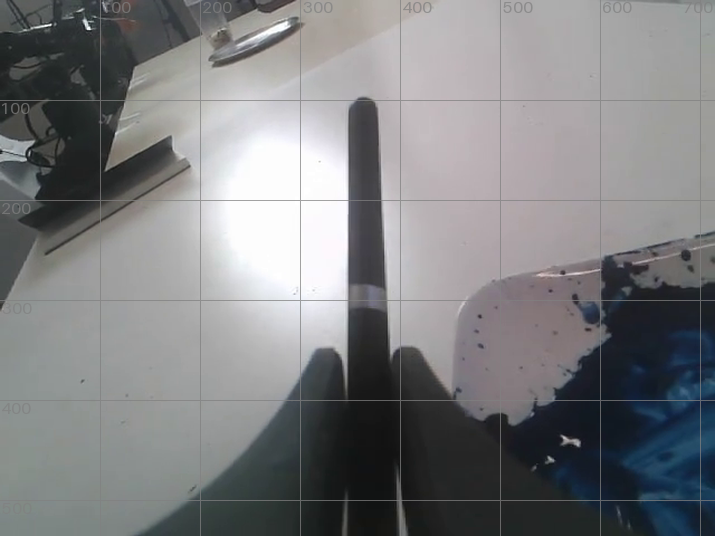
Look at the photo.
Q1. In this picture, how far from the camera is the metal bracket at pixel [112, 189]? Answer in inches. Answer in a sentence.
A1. The metal bracket at pixel [112, 189] sits about 29.7 in away.

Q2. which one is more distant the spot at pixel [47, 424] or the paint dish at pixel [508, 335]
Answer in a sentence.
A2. The spot at pixel [47, 424] sits farther back.

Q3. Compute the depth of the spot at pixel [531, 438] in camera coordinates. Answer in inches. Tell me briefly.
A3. Estimated at 8.8 in.

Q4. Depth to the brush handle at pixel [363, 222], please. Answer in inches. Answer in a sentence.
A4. The camera is 5.1 in from the brush handle at pixel [363, 222].

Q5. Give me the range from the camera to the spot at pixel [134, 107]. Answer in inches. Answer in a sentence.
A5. The camera is 56.8 in from the spot at pixel [134, 107].

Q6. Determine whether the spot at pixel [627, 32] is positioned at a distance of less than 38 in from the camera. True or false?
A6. true

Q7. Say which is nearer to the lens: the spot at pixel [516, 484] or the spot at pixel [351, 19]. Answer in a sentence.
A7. That's the spot at pixel [516, 484].

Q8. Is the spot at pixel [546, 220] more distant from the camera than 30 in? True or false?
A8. false

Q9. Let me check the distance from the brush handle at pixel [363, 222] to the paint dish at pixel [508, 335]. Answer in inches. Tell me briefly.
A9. Looks like 6.1 in.

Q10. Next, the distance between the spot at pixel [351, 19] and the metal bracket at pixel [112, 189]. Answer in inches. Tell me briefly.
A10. Roughly 28.0 in in a straight line.

